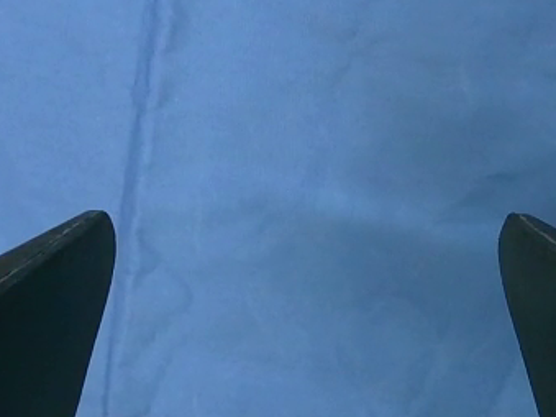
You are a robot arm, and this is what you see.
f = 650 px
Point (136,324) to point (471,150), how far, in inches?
About 6.5 inches.
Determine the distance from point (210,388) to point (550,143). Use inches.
About 7.0 inches.
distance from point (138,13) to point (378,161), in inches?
About 4.7 inches.
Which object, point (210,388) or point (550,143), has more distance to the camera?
Point (210,388).
